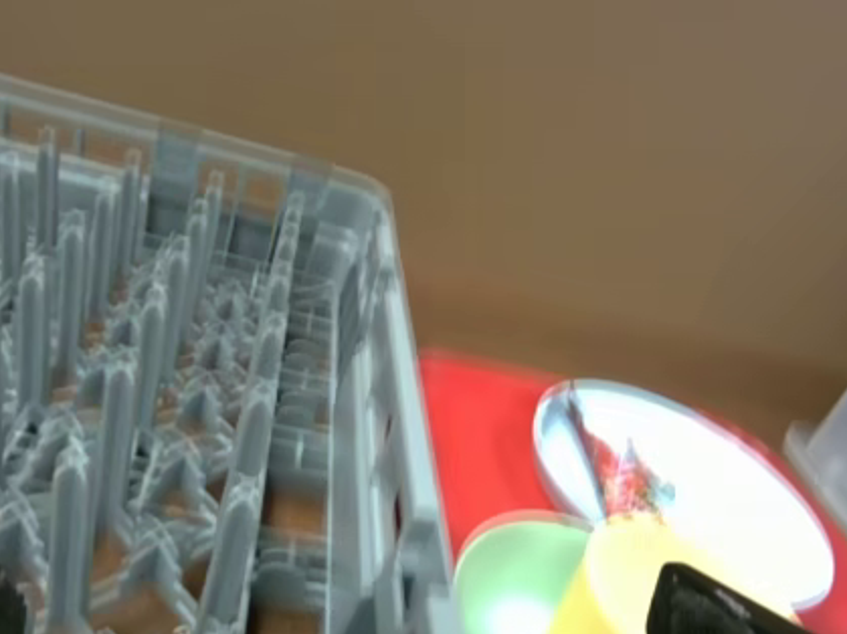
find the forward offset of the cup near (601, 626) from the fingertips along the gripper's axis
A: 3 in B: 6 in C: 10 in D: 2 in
A

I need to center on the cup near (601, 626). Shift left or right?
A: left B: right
B

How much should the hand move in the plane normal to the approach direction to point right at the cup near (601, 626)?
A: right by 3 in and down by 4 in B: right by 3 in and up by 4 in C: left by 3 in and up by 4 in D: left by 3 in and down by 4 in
A

